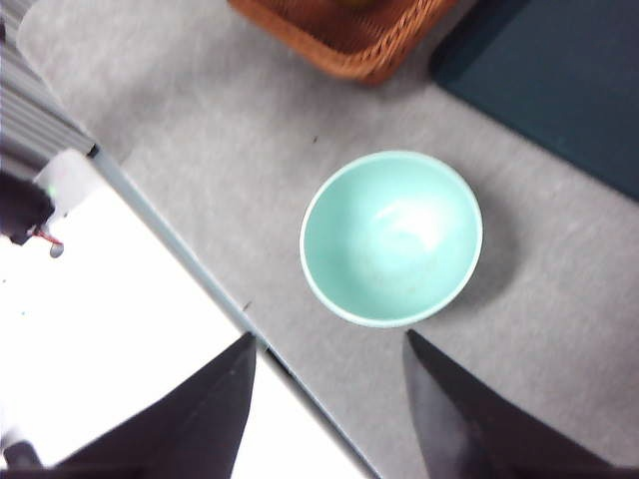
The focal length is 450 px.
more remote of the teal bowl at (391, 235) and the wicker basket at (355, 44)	The wicker basket.
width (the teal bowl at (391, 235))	5 inches.
